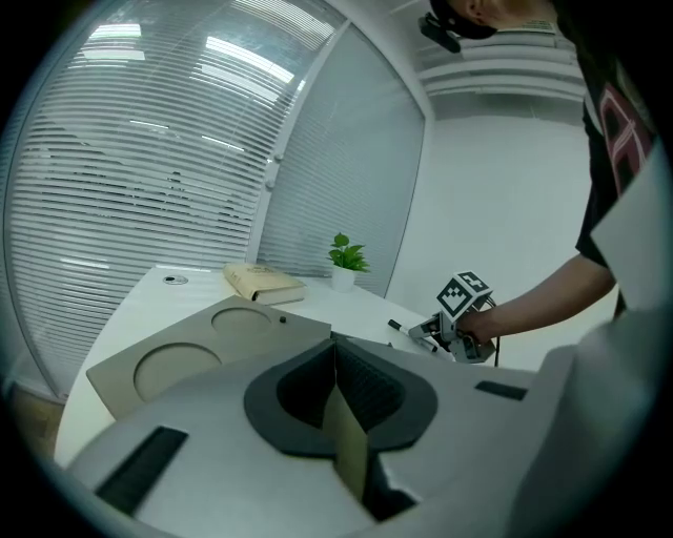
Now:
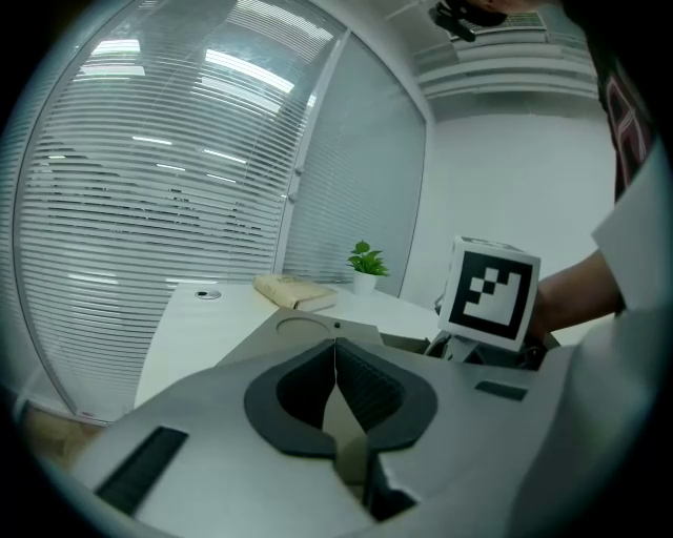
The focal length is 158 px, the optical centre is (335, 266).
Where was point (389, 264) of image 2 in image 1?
[372, 260]
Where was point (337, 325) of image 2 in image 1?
[282, 319]
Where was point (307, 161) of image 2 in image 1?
[289, 148]
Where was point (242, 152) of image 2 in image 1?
[221, 137]
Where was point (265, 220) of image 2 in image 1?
[240, 207]
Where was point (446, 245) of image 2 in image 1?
[437, 244]
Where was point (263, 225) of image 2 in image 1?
[238, 212]
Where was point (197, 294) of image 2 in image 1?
[164, 279]
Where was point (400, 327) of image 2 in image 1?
[370, 327]
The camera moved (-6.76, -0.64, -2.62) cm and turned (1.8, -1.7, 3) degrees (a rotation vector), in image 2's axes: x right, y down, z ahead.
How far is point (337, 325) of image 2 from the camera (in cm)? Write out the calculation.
Match in image 1: (282, 319)
Lens distortion: small
With the camera's turn undone = (282, 319) rotated by (-1.8, 1.7, -3) degrees = (290, 327)
Disparity in x = 290 - 337 = -47 px
Pixels from centre = 290 - 335 = -45 px
Depth = (focal length · move right - pixels from centre · move ahead) / disparity = (158 · (-6.76) - (-45) · (-2.62)) / (-47) = (-1068.08 - 117.9) / (-47) = -1185.98 / (-47) = 25.2 cm
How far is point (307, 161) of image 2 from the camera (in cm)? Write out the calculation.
Match in image 1: (289, 148)
Lens distortion: too large to triangulate
Estimated depth ≈ 54.2 cm
